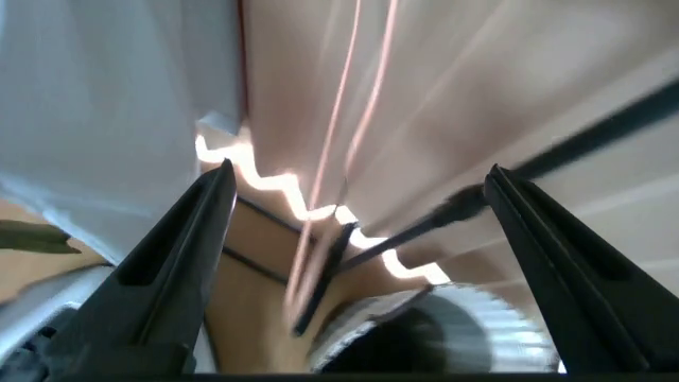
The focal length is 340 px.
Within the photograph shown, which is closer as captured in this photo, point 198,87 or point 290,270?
point 198,87

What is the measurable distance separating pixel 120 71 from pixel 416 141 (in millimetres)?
474

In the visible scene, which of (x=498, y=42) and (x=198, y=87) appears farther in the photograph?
(x=198, y=87)

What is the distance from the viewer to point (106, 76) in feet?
1.207

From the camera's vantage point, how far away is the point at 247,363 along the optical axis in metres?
0.965

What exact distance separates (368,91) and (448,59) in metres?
0.157

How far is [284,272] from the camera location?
1.042m

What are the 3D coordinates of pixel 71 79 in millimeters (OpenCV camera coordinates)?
(-256, -108, 324)

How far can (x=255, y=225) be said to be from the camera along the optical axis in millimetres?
1054

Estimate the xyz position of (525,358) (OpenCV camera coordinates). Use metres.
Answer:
(0.425, 0.379, 0.779)

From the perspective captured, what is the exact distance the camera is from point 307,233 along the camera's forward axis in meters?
1.079

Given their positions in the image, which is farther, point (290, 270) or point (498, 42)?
point (290, 270)

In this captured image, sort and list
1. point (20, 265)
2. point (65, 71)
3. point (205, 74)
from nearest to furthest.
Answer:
point (65, 71) < point (205, 74) < point (20, 265)

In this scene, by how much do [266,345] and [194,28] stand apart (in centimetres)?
83.0

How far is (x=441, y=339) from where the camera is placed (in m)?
0.960

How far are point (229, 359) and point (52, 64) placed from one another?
0.881m

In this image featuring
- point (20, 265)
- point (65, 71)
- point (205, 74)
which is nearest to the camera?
point (65, 71)

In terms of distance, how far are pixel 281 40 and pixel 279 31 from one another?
0.021 meters

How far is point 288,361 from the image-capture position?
3.244 ft

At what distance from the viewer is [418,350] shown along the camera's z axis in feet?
3.314

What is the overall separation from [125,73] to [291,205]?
72.6 cm

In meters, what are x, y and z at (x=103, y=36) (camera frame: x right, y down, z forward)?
(-0.237, -0.156, 0.341)

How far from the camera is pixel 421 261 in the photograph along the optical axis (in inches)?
41.86
